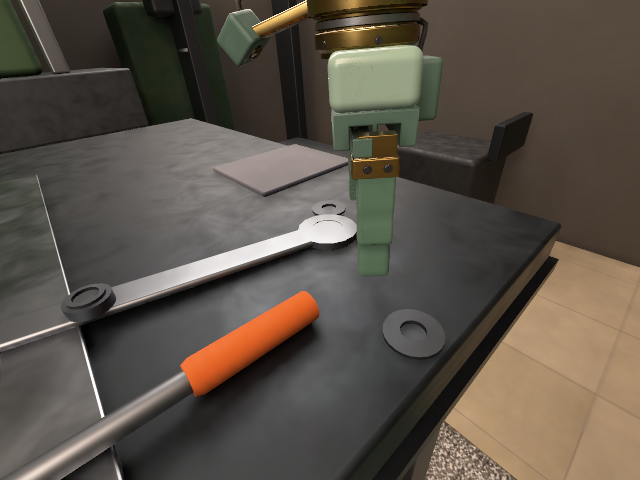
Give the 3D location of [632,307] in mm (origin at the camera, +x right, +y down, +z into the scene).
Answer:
(1284, 277, 1249)

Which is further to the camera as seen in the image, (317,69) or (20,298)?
(317,69)

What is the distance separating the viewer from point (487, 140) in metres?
1.646

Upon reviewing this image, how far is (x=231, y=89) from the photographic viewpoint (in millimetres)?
2585

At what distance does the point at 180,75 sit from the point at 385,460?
2.350 m

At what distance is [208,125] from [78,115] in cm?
81.6

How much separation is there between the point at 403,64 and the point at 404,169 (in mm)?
1624

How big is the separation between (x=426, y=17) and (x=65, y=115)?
187.2cm

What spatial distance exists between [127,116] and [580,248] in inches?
93.20

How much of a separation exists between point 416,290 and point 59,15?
2584 millimetres

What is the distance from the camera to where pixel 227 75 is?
252.2 centimetres

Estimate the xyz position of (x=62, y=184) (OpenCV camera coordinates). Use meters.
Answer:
(-0.479, -0.103, 0.565)

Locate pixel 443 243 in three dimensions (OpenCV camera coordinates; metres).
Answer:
(0.135, 0.004, 0.333)

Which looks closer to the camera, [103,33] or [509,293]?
[509,293]

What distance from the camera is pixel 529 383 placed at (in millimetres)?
1006

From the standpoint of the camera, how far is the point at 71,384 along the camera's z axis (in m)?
0.204

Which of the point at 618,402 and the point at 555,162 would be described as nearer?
the point at 618,402

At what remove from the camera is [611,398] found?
0.951 metres

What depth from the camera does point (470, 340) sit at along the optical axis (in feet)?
0.792

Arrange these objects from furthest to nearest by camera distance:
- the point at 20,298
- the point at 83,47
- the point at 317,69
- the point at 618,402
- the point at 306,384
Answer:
1. the point at 317,69
2. the point at 83,47
3. the point at 618,402
4. the point at 20,298
5. the point at 306,384

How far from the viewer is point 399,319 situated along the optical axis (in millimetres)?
242

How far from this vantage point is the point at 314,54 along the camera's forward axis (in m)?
2.423

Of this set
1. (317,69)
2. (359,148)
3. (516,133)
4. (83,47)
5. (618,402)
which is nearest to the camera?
(359,148)
